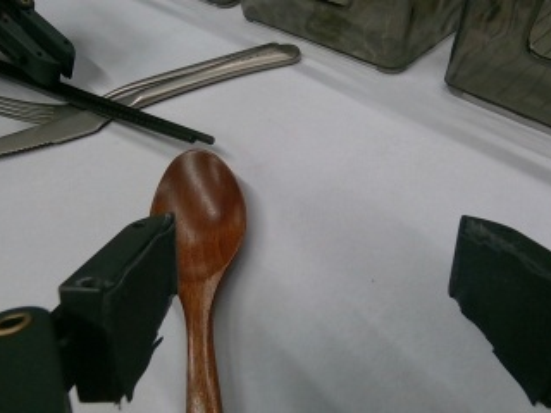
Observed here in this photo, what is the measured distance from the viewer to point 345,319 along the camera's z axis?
0.132 metres

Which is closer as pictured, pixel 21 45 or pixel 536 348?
pixel 536 348

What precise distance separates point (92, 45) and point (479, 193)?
1.019 ft

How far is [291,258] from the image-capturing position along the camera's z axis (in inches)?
5.96

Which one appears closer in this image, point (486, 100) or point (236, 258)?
point (236, 258)

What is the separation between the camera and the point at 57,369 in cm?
5.0

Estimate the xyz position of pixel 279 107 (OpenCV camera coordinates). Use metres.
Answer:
(0.003, -0.057, 0.217)

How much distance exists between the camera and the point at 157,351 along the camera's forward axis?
13.3cm

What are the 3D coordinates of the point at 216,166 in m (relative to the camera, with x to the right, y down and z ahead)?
(-0.026, -0.018, 0.166)

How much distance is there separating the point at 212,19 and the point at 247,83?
0.357 feet

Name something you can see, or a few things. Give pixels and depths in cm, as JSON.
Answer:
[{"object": "wooden spoon", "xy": [198, 214], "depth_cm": 15.2}]

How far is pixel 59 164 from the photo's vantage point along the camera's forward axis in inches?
8.36

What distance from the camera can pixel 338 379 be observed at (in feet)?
0.392

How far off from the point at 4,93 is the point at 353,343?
30.2cm

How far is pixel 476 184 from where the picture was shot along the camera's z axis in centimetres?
16.2

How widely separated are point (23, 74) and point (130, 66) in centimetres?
8.1

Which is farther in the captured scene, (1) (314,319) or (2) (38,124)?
(2) (38,124)

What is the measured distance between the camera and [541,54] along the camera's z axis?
6.27 inches
